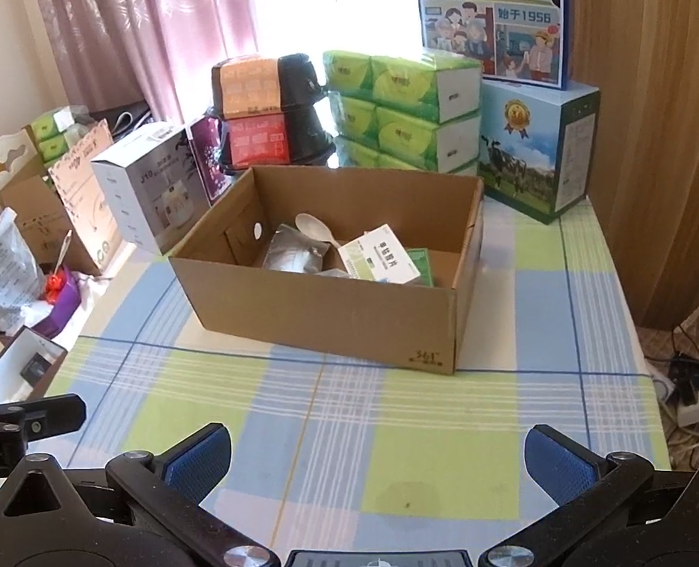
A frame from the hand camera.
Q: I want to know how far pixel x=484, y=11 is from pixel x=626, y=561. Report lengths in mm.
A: ~665 mm.
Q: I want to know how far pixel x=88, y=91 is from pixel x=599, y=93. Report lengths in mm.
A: ~1987 mm.
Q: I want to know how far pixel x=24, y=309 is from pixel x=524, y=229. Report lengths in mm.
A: ~1235 mm.
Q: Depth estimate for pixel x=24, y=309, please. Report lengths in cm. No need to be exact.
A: ~101 cm.
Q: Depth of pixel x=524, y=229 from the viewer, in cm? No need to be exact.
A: ~64 cm.
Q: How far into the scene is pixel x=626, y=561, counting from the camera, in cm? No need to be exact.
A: ~4 cm.
